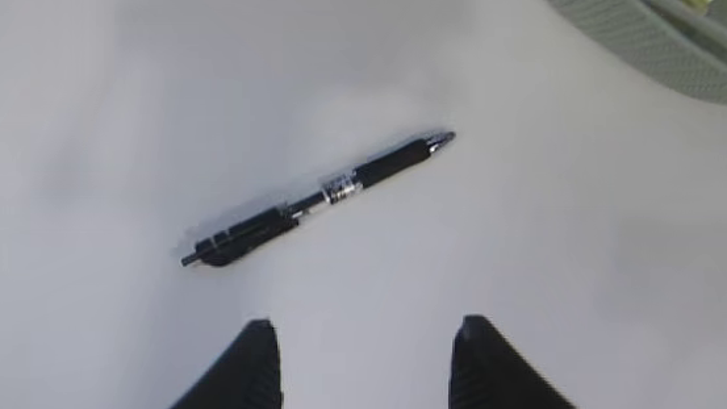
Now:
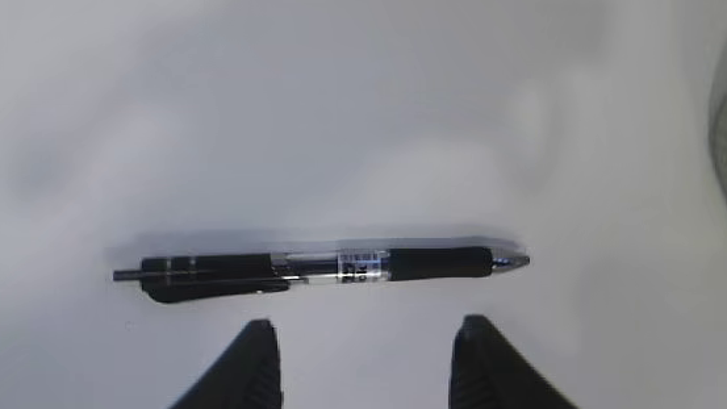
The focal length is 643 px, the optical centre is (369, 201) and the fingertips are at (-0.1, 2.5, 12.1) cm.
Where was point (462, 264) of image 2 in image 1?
[408, 155]
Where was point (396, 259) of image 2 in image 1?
[361, 173]
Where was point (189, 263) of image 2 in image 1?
[226, 234]
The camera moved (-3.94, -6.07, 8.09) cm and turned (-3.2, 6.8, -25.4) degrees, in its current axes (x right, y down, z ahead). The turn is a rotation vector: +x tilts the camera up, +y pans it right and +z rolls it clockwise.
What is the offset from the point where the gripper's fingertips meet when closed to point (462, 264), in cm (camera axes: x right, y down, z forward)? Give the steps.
Match in image 1: (408, 155)
Lens distortion: small
Corrected for the turn = (408, 155) rotated by (3.2, -6.8, 25.4) degrees = (358, 125)
Disparity in y = 125 - 264 = -139 px
Pixels from centre = 125 - 201 = -76 px
Depth = (focal length * move down - pixels from centre * move ahead) / disparity = (643 * (-6.07) - (-76) * 8.09) / (-139) = (-3903.01 - (-614.84)) / (-139) = -3288.17 / (-139) = 23.7 cm
Right of the camera = (x - centre x) * depth / focal length = (462 - 369) * 23.7 / 643 = 3.4 cm
Down from the camera = (y - centre y) * depth / focal length = (264 - 201) * 23.7 / 643 = 2.3 cm
Offset = (right, down, depth) - fingertips = (3.4, 2.3, 23.7) - (-0.1, 2.5, 12.1) = (3.5, -0.2, 11.6) cm
Would the fingertips close on that exact spot? no
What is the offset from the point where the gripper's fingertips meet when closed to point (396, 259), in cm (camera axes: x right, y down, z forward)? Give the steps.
Match in image 1: (361, 173)
Lens distortion: small
Corrected for the turn = (361, 173) rotated by (3.2, -6.8, 25.4) degrees = (307, 120)
Disparity in y = 120 - 259 = -139 px
Pixels from centre = 120 - 201 = -81 px
Depth = (focal length * move down - pixels from centre * move ahead) / disparity = (643 * (-6.07) - (-81) * 8.09) / (-139) = (-3903.01 - (-655.29)) / (-139) = -3247.72 / (-139) = 23.4 cm
Right of the camera = (x - centre x) * depth / focal length = (396 - 369) * 23.4 / 643 = 1.0 cm
Down from the camera = (y - centre y) * depth / focal length = (259 - 201) * 23.4 / 643 = 2.1 cm
Offset = (right, down, depth) - fingertips = (1.0, 2.1, 23.4) - (-0.1, 2.5, 12.1) = (1.1, -0.4, 11.3) cm
Would the fingertips close on that exact spot? no
